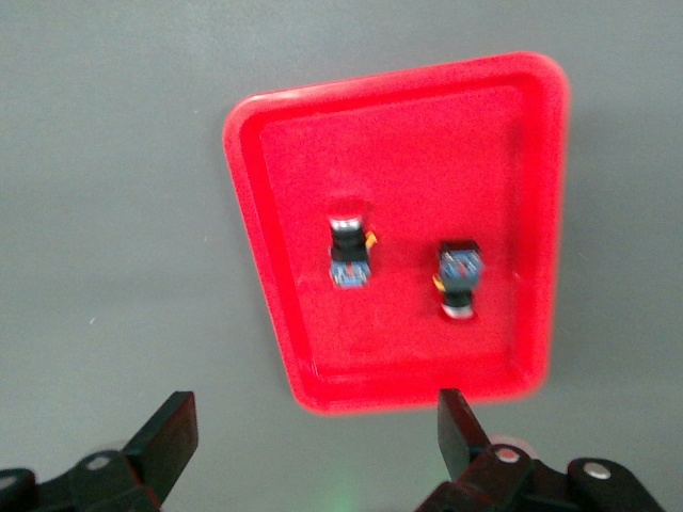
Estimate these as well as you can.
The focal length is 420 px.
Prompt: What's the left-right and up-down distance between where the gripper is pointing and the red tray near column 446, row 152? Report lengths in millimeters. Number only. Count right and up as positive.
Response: [95, 136]

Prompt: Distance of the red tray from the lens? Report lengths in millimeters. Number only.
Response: 344

